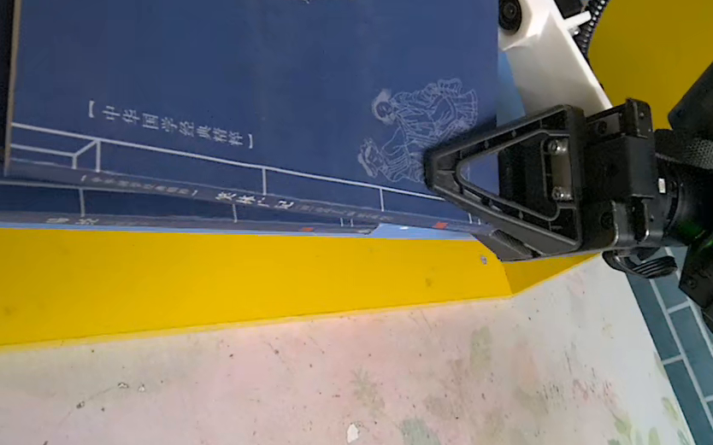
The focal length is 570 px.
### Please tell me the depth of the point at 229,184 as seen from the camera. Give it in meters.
Somewhere near 0.198 m.

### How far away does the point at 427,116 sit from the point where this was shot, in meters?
The camera is 0.242 m from the point at 427,116.

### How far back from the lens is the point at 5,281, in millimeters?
Close to 304 mm.

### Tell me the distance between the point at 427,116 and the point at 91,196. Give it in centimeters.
Roughly 12.6 cm.

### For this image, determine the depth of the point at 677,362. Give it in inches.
It's roughly 30.6 in from the lens.

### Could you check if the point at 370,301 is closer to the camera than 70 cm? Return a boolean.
true

